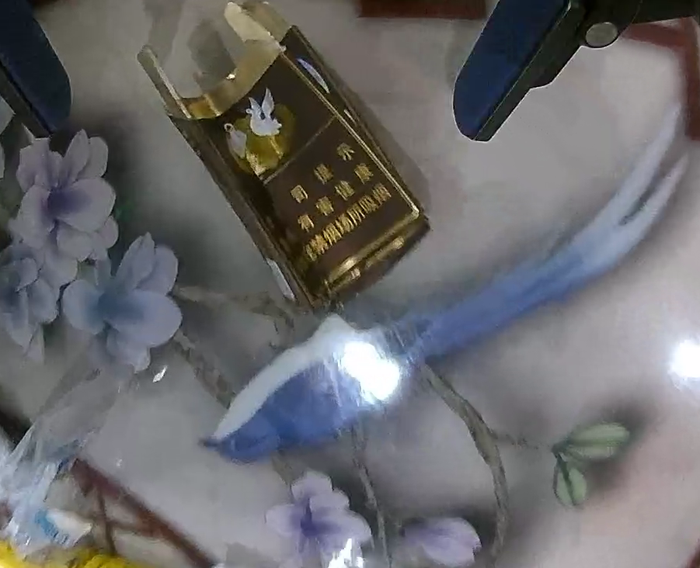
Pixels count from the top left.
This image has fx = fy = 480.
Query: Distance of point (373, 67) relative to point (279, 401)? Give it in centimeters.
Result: 12.1 cm.
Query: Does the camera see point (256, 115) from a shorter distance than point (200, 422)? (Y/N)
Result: Y.
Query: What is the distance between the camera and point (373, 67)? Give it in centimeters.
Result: 14.1 cm.
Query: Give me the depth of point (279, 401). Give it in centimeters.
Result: 17.0 cm.
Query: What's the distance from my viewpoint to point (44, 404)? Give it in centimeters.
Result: 18.7 cm.
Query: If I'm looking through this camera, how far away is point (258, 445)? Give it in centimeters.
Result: 17.4 cm.
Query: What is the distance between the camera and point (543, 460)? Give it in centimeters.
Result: 16.5 cm.
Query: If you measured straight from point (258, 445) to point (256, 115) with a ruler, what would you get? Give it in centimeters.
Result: 12.1 cm.
